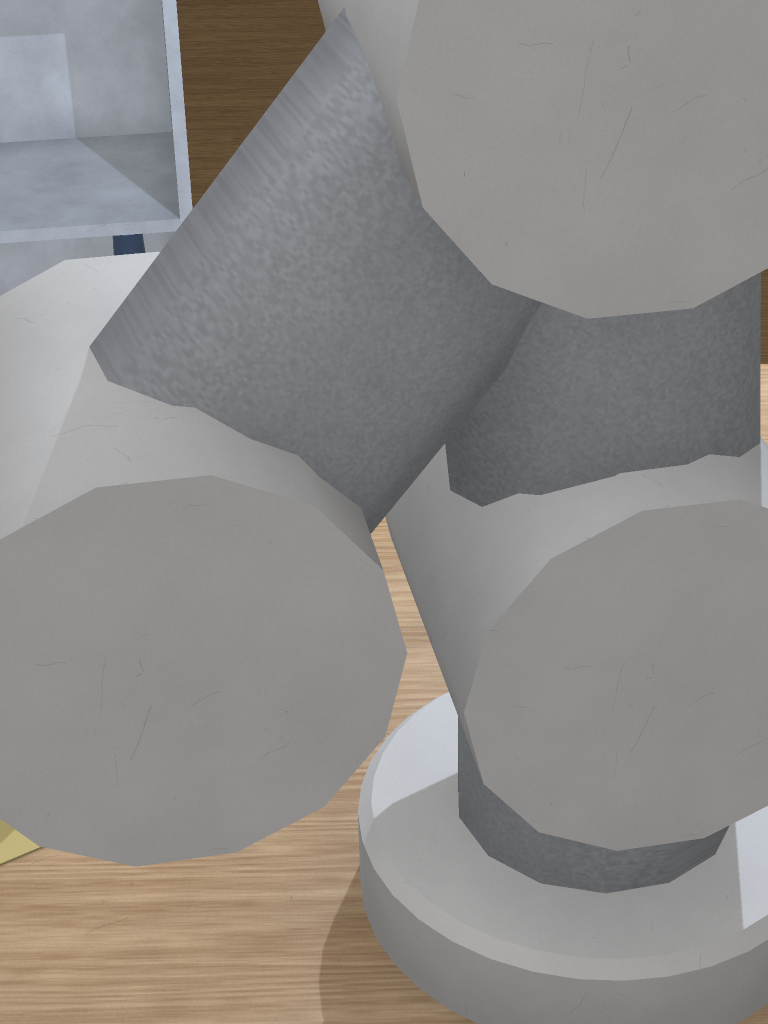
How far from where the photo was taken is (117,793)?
432 mm

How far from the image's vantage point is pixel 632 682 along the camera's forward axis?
0.463 m

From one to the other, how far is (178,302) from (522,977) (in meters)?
0.210

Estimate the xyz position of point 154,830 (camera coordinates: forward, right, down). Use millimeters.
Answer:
(440, -54, 74)

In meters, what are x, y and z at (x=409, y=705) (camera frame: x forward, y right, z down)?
(0.654, 0.009, 0.067)

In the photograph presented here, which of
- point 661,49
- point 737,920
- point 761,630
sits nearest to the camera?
point 661,49

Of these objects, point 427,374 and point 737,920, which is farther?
point 737,920

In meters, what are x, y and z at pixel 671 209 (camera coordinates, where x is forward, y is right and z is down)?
(0.397, 0.061, -0.064)

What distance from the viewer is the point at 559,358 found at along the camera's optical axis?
437 mm

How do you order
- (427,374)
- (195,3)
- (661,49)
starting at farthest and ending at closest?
(195,3) > (427,374) > (661,49)

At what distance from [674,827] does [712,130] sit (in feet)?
0.626

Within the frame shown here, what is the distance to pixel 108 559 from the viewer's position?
39.9 centimetres

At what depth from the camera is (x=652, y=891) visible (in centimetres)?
52.4

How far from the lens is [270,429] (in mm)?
417

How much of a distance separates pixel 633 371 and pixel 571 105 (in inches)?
3.06

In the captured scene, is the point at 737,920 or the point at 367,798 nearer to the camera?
the point at 737,920

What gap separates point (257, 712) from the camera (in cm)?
42.8

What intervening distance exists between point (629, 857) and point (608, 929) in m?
0.021

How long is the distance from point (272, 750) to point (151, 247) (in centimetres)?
153.2

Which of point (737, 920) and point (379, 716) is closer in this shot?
point (379, 716)

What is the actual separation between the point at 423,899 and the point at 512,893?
2.5 centimetres

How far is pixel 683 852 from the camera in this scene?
0.525 metres

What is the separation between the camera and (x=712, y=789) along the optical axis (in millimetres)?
487
